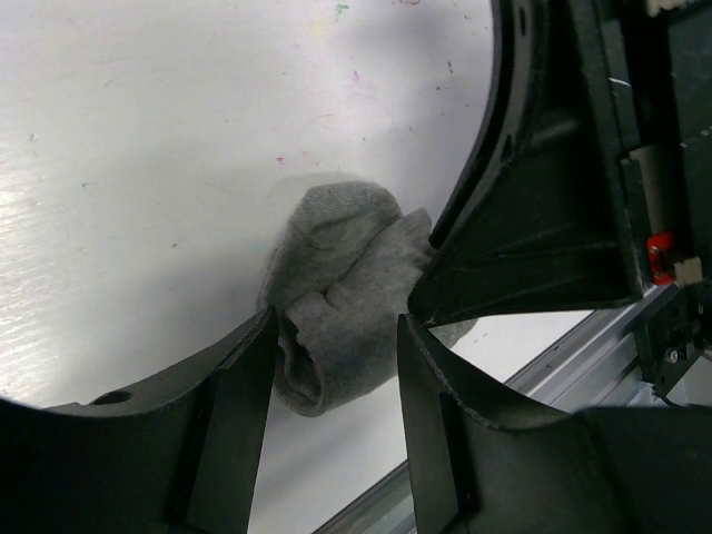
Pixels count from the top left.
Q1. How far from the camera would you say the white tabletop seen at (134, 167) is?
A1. 15.3 cm

